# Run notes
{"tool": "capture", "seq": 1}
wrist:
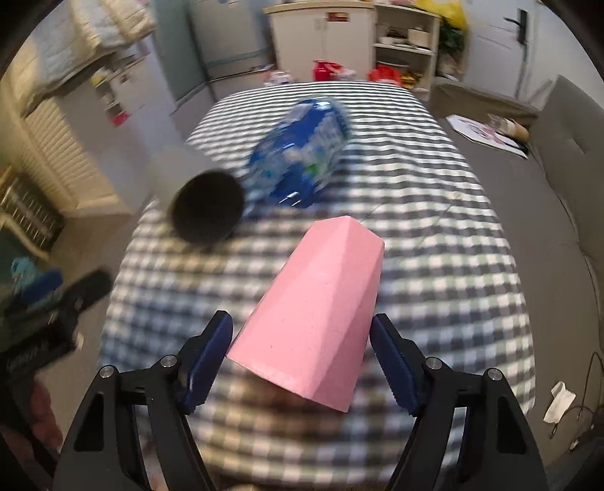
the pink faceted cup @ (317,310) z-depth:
9.3 centimeters.
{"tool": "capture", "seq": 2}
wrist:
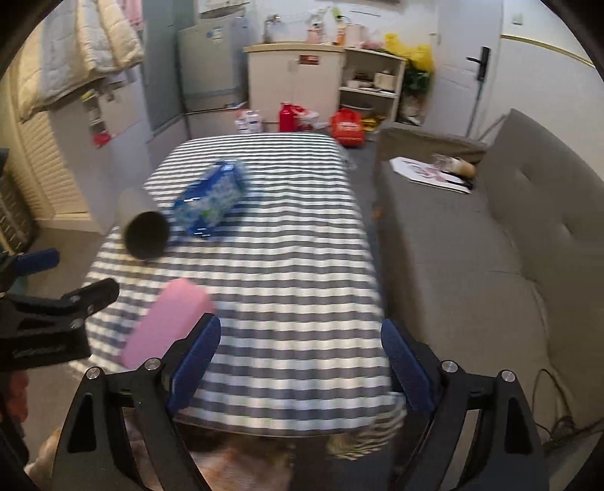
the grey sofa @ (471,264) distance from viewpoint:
53.1 centimeters.
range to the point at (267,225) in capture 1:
19.8 centimeters.
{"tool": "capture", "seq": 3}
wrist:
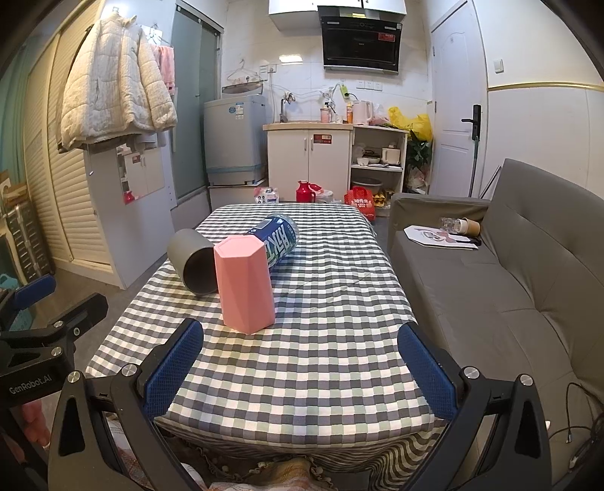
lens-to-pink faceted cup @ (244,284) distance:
22.0 centimeters.
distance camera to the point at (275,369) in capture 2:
18.7 centimeters.
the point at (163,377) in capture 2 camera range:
6.2 centimeters.
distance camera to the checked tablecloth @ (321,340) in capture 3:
23.8 centimeters.
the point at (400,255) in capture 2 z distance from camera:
61.6 centimeters.
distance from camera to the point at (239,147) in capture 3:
178.3 centimeters.
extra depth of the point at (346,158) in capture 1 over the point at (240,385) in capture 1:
10.2 centimeters.
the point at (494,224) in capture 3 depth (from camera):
80.6 centimeters.
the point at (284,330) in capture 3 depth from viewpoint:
25.0 centimeters.
